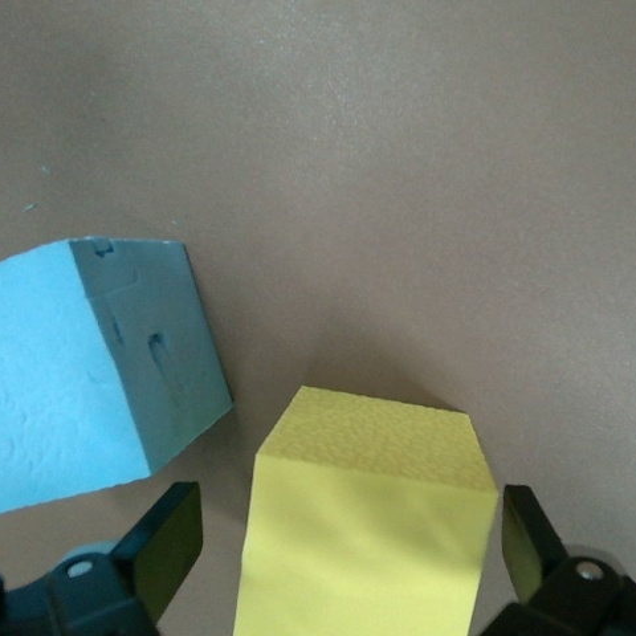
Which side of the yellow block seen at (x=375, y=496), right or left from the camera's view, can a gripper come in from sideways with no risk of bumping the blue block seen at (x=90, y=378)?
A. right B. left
A. right

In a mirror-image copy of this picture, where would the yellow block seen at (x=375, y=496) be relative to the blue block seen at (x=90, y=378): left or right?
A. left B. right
A. left

